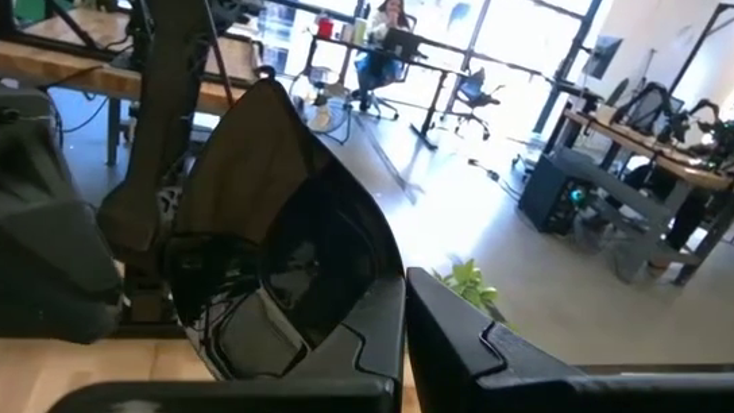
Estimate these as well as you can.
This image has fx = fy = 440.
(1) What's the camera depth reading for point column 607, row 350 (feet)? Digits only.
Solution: 7.3
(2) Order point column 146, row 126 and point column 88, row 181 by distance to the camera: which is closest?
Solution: point column 146, row 126
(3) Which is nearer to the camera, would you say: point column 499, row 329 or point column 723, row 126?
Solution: point column 499, row 329
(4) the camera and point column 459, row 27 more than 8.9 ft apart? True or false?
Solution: True.
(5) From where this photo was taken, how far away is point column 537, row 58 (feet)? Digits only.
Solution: 15.6
